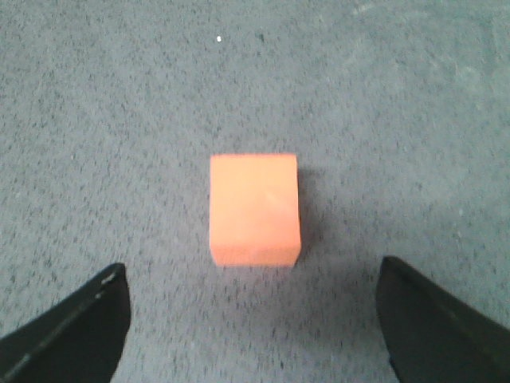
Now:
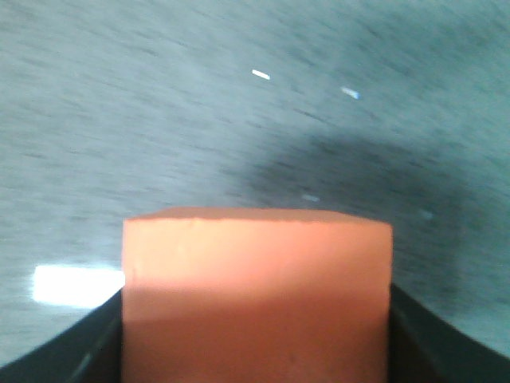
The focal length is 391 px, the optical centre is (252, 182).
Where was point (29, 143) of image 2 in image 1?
[35, 184]
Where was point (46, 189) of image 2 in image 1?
[42, 209]
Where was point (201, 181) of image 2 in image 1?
[141, 197]
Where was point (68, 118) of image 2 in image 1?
[61, 169]
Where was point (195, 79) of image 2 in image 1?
[139, 144]
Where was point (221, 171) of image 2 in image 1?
[153, 190]
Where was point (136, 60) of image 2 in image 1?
[105, 136]
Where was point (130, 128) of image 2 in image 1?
[98, 172]
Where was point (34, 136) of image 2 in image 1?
[39, 180]
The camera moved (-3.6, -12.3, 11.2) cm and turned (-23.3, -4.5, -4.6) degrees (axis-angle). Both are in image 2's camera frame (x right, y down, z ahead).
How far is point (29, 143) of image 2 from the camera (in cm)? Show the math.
In image 1: (35, 184)
Lens distortion: small
Corrected for the turn = (35, 184) rotated by (23.3, 4.5, 4.6) degrees = (63, 2)
Parallax in y = 2 − 143 = -141 px
Pixels from centre = 2 − 182 = -180 px
Depth = (focal length × move down − pixels from centre × move ahead) / parallax = (391 × (-12.3) − (-180) × 11.2) / (-141) = (-4809.3 − (-2016)) / (-141) = -2793.3 / (-141) = 19.8 cm
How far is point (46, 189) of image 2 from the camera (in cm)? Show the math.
In image 1: (42, 209)
Lens distortion: small
Corrected for the turn = (42, 209) rotated by (23.3, 4.5, 4.6) degrees = (73, 30)
Parallax in y = 30 − 189 = -159 px
Pixels from centre = 30 − 182 = -152 px
Depth = (focal length × move down − pixels from centre × move ahead) / parallax = (391 × (-12.3) − (-152) × 11.2) / (-159) = (-4809.3 − (-1702.4)) / (-159) = -3106.9 / (-159) = 19.5 cm
